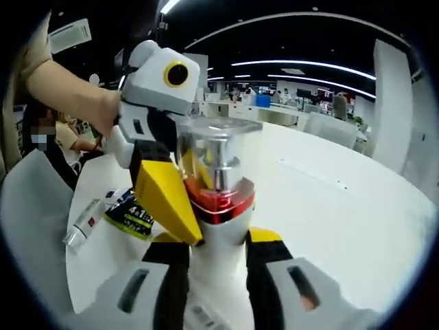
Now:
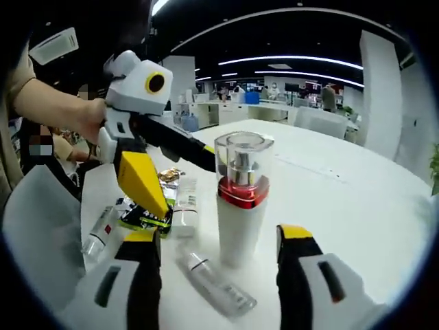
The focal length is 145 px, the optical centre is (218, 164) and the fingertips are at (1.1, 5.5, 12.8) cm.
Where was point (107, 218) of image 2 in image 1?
[92, 210]
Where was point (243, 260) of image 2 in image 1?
[221, 277]
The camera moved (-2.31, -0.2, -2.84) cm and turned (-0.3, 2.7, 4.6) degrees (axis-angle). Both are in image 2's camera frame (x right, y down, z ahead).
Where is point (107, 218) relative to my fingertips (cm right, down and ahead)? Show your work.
Same point in image 1: (92, 210)
Lens distortion: too large to triangulate
Estimated depth: about 19.6 cm
Right of the camera: about -20.7 cm
Down from the camera: about 10.0 cm
From the fingertips = (right, down, depth) - fingertips = (-20.7, 10.0, 19.6) - (1.1, 5.5, 12.8) = (-21.8, 4.5, 6.8) cm
Would closing now pinch that exact spot? no
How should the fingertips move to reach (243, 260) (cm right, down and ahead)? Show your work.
Same point in image 1: (221, 277)
Lens distortion: too large to triangulate
Estimated depth: about 15.2 cm
Right of the camera: about 3.2 cm
Down from the camera: about 12.2 cm
From the fingertips = (right, down, depth) - fingertips = (3.2, 12.2, 15.2) - (1.1, 5.5, 12.8) = (2.1, 6.7, 2.4) cm
Would closing now pinch that exact spot? no
